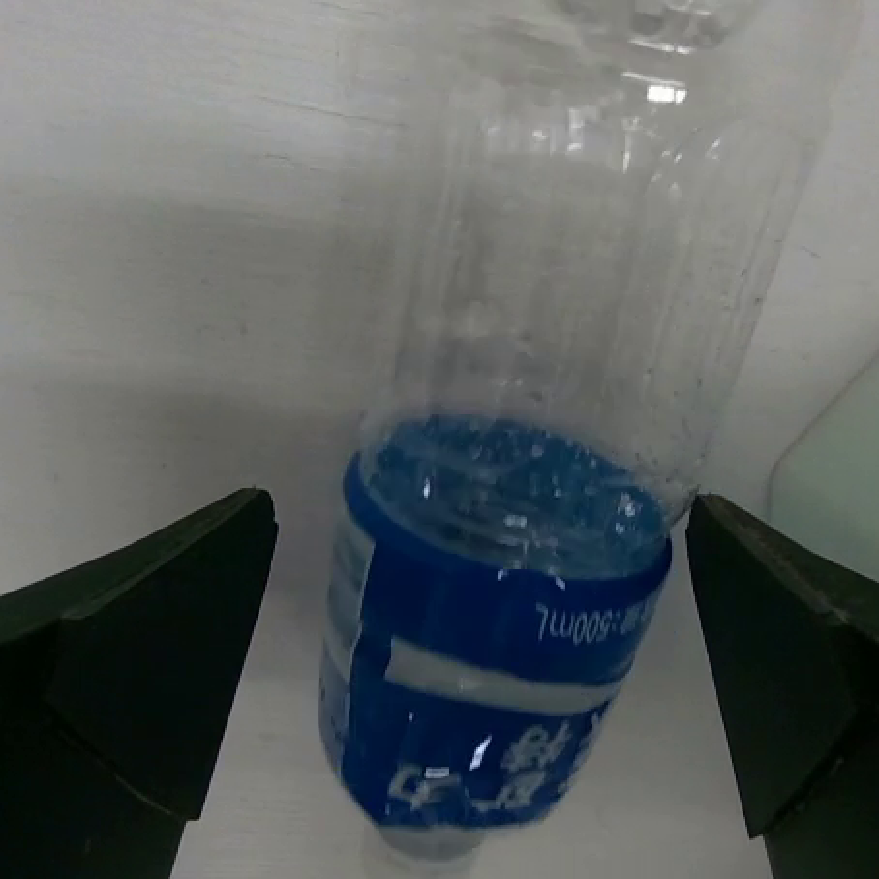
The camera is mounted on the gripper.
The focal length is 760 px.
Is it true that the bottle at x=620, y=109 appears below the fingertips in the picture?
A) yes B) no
B)
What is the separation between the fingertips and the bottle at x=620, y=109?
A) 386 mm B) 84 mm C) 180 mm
B)
